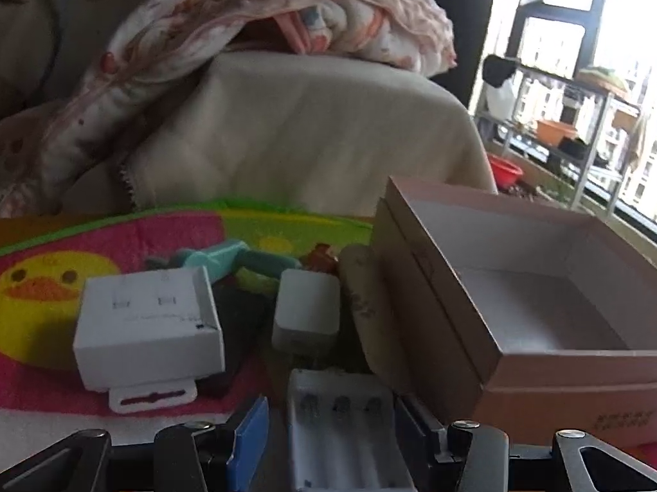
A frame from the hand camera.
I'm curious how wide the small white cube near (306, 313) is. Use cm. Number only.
3.5
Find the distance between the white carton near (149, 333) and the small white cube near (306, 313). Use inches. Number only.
3.3
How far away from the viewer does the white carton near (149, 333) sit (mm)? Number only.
200
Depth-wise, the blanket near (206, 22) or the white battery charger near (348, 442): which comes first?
white battery charger
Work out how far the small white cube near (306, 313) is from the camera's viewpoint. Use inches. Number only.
9.9
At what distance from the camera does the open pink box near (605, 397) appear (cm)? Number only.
19.6
